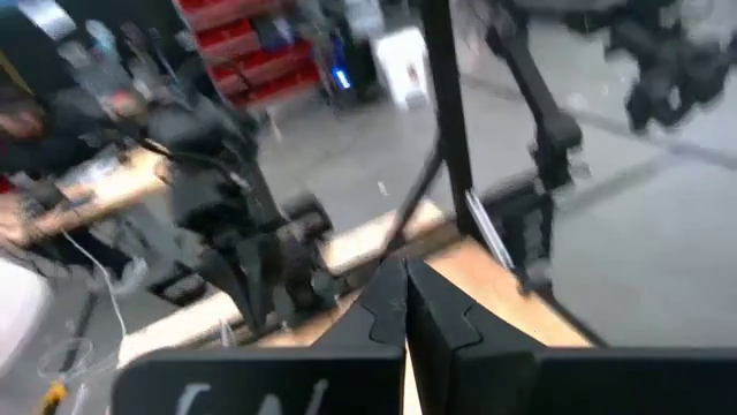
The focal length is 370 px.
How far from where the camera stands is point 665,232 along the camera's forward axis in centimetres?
174.7

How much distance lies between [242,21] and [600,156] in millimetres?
3281

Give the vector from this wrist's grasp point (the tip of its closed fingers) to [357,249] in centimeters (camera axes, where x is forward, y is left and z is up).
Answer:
(74.2, 4.2, -6.8)

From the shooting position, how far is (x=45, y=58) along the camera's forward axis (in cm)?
374.0

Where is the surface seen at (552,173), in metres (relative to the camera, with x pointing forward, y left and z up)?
(0.820, -0.399, 0.083)

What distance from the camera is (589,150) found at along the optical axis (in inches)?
94.28

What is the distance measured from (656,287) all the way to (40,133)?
2964 millimetres

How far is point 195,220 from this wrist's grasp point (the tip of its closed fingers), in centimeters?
29.5

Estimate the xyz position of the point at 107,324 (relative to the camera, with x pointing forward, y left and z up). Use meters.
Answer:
(2.183, 1.563, -0.670)

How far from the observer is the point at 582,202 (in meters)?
2.038

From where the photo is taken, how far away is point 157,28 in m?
3.840

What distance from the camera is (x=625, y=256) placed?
1.689 m

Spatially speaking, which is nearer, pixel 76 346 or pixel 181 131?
pixel 181 131

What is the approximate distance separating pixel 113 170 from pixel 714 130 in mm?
3483

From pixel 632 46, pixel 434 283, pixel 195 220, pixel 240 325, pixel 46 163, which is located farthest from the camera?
pixel 46 163

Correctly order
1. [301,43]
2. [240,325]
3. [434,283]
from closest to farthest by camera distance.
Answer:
[434,283] → [240,325] → [301,43]

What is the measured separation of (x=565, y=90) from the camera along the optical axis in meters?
3.143

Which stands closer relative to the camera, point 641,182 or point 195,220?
point 195,220

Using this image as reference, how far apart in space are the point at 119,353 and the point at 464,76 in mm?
3849

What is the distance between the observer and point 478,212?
0.735 metres

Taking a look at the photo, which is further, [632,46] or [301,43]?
[301,43]

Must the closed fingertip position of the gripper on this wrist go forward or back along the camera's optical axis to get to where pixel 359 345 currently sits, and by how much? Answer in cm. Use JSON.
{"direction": "back", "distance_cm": 5.1}

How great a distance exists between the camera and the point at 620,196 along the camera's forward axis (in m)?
2.004

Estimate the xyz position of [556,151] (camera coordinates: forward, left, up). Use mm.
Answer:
(769, -384, 123)

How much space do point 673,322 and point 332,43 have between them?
346.9 cm

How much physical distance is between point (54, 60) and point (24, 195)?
2923mm

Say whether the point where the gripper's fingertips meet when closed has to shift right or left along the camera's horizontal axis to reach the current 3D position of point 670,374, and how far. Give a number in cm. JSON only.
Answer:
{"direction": "right", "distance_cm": 1.8}
